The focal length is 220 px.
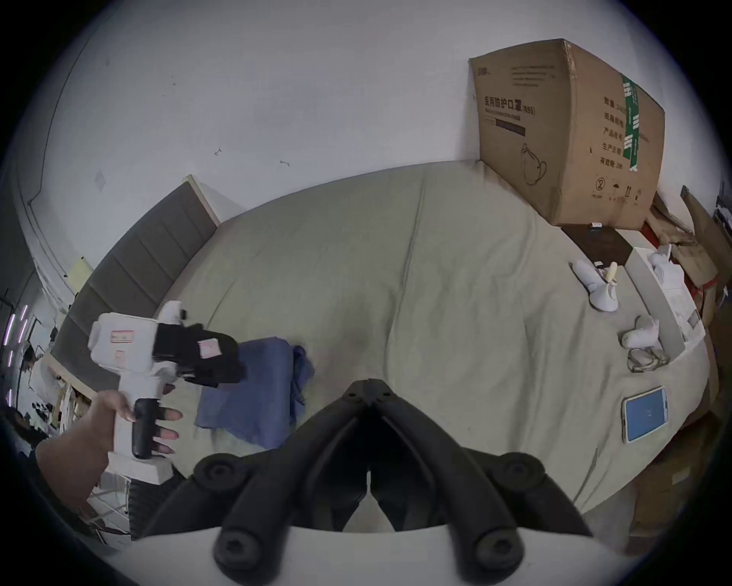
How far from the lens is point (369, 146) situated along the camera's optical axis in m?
0.829

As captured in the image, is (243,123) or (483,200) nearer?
(483,200)

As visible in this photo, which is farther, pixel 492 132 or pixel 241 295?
pixel 492 132

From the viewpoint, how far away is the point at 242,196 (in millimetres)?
1013

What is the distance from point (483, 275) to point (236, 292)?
0.605 meters

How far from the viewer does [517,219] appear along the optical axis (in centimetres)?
45.5

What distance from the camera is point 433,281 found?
15.25 inches

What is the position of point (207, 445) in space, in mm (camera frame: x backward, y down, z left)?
(-261, 279, 291)

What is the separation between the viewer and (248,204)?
1055mm

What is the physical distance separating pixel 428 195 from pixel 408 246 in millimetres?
273

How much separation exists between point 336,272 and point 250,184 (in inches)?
36.10

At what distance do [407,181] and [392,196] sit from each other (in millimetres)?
133

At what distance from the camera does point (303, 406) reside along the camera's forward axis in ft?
0.945

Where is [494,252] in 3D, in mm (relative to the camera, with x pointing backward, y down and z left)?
(-397, -86, -270)

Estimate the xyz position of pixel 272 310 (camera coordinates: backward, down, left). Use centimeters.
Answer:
(-44.4, 3.8, 20.4)

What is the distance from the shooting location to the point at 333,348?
347mm

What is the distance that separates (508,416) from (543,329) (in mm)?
154

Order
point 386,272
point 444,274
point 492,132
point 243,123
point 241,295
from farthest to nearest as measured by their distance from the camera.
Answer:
point 243,123
point 492,132
point 241,295
point 386,272
point 444,274

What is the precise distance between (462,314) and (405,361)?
0.401 ft

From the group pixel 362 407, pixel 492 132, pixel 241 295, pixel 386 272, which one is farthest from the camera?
pixel 492 132

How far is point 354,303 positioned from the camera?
15.73 inches

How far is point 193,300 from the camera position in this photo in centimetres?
58.2

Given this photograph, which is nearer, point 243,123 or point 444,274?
point 444,274
